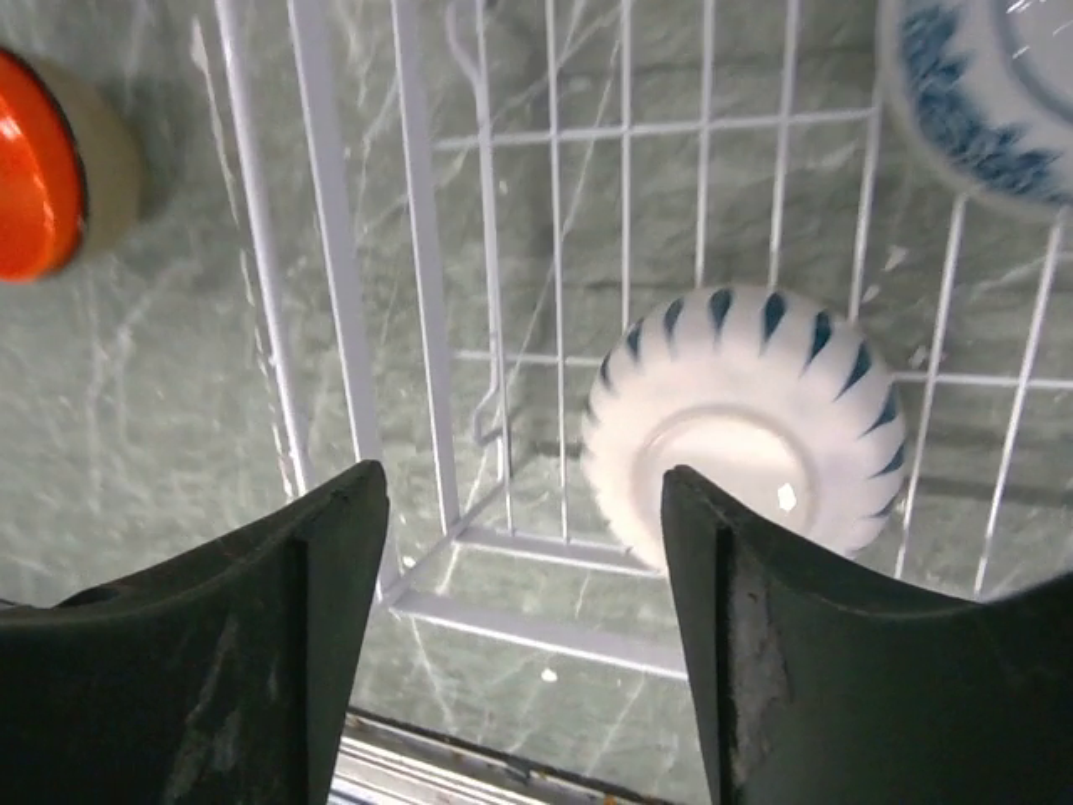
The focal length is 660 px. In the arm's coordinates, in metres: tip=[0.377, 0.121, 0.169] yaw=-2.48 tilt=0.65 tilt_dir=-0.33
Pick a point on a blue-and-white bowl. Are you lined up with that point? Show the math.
Blue-and-white bowl: at (990, 84)
Where the gripper would land if lowered vertically: (625, 378)
Gap right in the image ≈ 0.086 m
Gap up in the image ≈ 0.085 m
Image right, in the arm's axes = (cos(yaw), sin(yaw)) = (cos(-2.48), sin(-2.48)) = (-0.789, -0.614)
Image up, in the arm's axes = (-sin(yaw), cos(yaw)) = (0.614, -0.789)
Move = gap right * image right + gap up * image up = 0.086 * (-0.789, -0.614) + 0.085 * (0.614, -0.789) = (-0.016, -0.120) m
Goal = tip + move = (0.377, 0.121) + (-0.016, -0.120) = (0.361, 0.001) m
Distance to move = sqrt((-0.016)^2 + (-0.120)^2) = 0.121 m
Lined up (within 0.02 m)? 0.121 >= 0.02, so no
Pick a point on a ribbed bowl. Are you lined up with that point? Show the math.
Ribbed bowl: at (755, 428)
Where the gripper would land if lowered vertically: (625, 378)
Gap right in the image ≈ 0.042 m
Gap up in the image ≈ -0.008 m
Image right, in the arm's axes = (cos(yaw), sin(yaw)) = (cos(-2.48), sin(-2.48)) = (-0.789, -0.614)
Image up, in the arm's axes = (-sin(yaw), cos(yaw)) = (0.614, -0.789)
Move = gap right * image right + gap up * image up = 0.042 * (-0.789, -0.614) + (-0.008) * (0.614, -0.789) = (-0.038, -0.019) m
Goal = tip + move = (0.377, 0.121) + (-0.038, -0.019) = (0.339, 0.102) m
Distance to move = sqrt((-0.038)^2 + (-0.019)^2) = 0.042 m
Lined up (within 0.02 m)? 0.042 >= 0.02, so no
